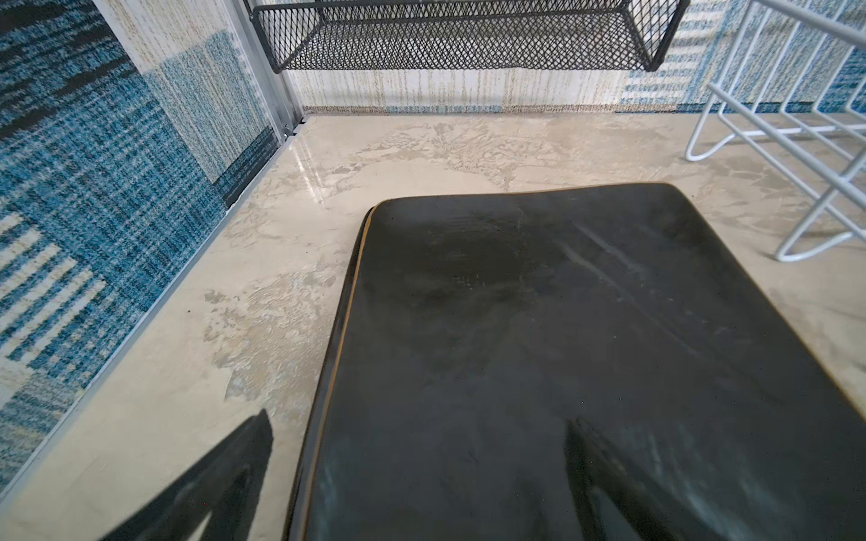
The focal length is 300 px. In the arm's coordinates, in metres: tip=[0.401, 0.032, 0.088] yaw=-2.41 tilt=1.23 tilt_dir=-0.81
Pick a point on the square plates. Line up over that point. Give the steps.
Square plates: at (540, 327)
Where the gripper would land: (420, 461)
Gap right in the image ≈ 0.060 m
Gap up in the image ≈ 0.050 m
Image right, in the arm's axes = (cos(yaw), sin(yaw)) = (cos(-2.41), sin(-2.41)) = (-0.744, -0.668)
Image up, in the arm's axes = (-sin(yaw), cos(yaw)) = (0.668, -0.744)
Move = gap right * image right + gap up * image up = 0.060 * (-0.744, -0.668) + 0.050 * (0.668, -0.744) = (-0.011, -0.077) m
New position = tip + move = (0.401, 0.032) + (-0.011, -0.077) = (0.390, -0.045) m
Distance to move = sqrt((-0.011)^2 + (-0.077)^2) = 0.078 m
Lined up to begin with (within 0.02 m)? 0.078 >= 0.02, so no
